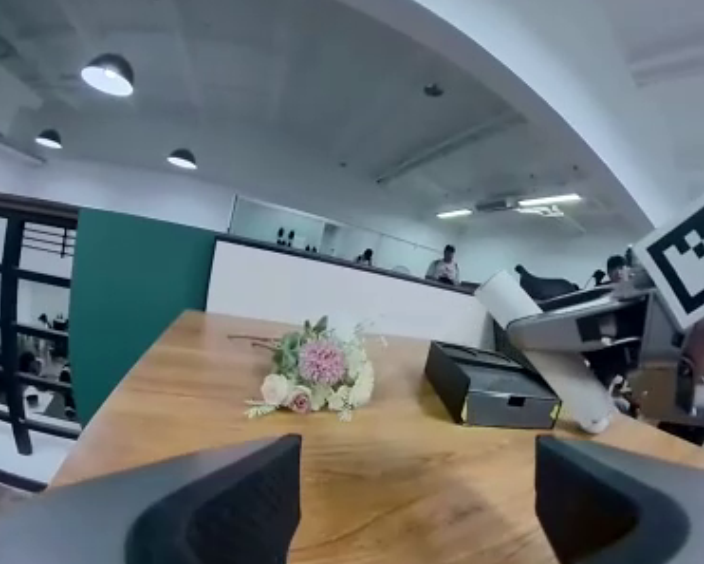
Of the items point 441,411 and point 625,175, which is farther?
point 625,175

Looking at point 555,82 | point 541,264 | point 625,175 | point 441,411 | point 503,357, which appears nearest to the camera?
point 441,411

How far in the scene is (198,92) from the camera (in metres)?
3.92

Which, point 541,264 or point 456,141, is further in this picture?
point 541,264

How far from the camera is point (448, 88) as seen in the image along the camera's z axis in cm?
291.7

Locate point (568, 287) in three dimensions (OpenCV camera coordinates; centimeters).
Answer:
(102.4, 1.3, 112.1)

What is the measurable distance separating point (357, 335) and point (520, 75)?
1.58 meters

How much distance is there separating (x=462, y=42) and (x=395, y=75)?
2270 millimetres

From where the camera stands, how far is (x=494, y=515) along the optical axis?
0.21 metres

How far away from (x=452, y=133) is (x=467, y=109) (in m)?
0.66

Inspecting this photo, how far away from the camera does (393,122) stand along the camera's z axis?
396.9 centimetres

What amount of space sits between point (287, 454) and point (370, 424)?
338 mm

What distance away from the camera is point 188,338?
22.34 inches

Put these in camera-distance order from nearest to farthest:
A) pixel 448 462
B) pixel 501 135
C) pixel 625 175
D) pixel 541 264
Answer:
pixel 448 462
pixel 625 175
pixel 501 135
pixel 541 264

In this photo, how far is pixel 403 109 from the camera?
11.767 ft

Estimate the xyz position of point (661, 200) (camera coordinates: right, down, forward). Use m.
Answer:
(3.303, -1.009, 1.977)

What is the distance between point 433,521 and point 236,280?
0.77 m

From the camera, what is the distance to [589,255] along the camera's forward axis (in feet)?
12.31

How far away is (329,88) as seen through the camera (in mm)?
3502

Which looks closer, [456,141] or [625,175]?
[625,175]

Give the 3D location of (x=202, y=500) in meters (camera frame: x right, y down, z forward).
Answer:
(-0.031, 0.041, 0.046)

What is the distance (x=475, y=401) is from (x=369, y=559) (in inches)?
11.79

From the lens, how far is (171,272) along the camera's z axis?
2.601 ft
